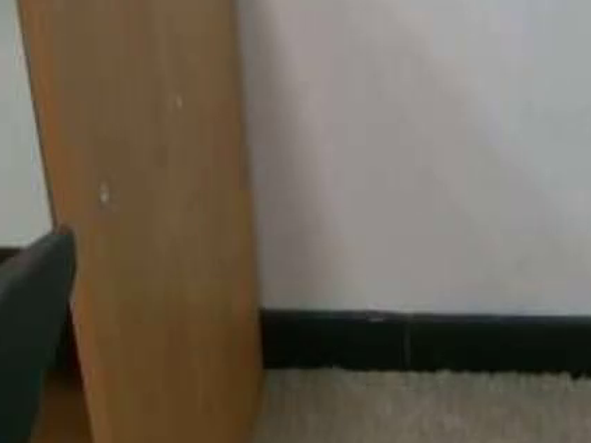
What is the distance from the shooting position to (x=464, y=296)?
2.247ft

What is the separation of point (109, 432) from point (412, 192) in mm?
345

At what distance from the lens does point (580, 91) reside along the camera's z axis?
0.589 m

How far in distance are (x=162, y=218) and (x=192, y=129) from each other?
2.89 inches

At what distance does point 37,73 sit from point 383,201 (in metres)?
0.393

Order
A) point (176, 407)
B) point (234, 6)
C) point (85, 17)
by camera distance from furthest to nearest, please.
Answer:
1. point (234, 6)
2. point (176, 407)
3. point (85, 17)

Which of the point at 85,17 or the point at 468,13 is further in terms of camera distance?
the point at 468,13

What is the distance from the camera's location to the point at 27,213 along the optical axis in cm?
37.4

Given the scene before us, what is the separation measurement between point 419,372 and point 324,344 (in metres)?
0.102

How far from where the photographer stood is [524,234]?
25.45 inches

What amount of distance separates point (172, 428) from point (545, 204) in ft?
1.202

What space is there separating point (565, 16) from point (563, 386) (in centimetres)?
27.5

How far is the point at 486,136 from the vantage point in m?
0.623

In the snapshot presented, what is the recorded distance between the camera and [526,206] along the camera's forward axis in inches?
25.06

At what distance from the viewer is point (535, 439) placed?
63.9 cm

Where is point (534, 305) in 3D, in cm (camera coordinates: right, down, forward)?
(23.4, 6.1, 67.0)

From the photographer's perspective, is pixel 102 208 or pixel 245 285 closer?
pixel 102 208

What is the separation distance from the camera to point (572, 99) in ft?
1.947

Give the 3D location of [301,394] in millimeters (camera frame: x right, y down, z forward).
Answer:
(6, 135, 726)

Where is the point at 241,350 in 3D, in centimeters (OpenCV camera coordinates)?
(-5.3, 9.3, 67.3)

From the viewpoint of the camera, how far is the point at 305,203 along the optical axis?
693mm

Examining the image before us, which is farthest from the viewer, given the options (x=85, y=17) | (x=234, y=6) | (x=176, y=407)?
(x=234, y=6)

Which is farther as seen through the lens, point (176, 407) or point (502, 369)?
point (502, 369)
